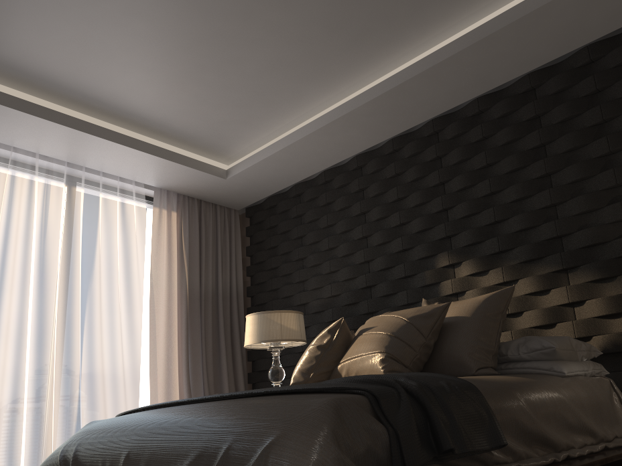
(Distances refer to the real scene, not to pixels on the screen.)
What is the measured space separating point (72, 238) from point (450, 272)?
2853mm

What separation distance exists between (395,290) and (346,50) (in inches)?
67.8

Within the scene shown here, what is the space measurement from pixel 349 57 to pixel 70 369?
2.96 meters

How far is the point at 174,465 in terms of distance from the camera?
1.99 metres

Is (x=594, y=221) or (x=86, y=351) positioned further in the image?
(x=86, y=351)

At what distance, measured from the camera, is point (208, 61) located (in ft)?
12.5

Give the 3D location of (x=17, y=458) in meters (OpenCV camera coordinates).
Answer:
(-1.87, 1.45, 4.05)

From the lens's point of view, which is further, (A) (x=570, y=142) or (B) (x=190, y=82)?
(B) (x=190, y=82)

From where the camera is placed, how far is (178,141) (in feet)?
16.1

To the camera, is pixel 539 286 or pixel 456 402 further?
pixel 539 286

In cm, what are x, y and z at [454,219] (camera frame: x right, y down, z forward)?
(99, -9, 399)

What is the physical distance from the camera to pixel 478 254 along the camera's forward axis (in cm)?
380

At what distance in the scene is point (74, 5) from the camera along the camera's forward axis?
328 cm

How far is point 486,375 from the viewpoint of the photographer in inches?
104

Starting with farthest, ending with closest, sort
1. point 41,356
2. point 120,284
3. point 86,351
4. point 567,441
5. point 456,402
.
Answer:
point 120,284 > point 86,351 > point 41,356 > point 567,441 > point 456,402

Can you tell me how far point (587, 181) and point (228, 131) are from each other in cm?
274

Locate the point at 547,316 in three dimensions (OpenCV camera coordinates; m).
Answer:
(1.37, 0.49, 3.32)

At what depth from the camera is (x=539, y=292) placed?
11.2 ft

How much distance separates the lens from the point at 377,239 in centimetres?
449

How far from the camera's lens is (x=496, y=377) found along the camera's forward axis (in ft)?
8.28

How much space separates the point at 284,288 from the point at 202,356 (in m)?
0.91

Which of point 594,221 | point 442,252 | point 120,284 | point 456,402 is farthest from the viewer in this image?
point 120,284

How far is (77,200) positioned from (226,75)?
1673mm
